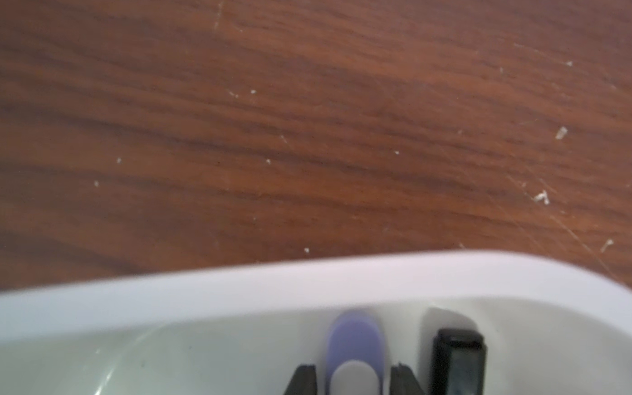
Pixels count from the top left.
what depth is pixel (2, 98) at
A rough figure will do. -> 11 centimetres
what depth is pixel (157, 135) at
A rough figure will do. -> 11 centimetres
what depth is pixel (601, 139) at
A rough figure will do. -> 10 centimetres
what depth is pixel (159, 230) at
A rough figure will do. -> 11 centimetres
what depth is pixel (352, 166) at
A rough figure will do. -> 11 centimetres
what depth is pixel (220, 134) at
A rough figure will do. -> 11 centimetres
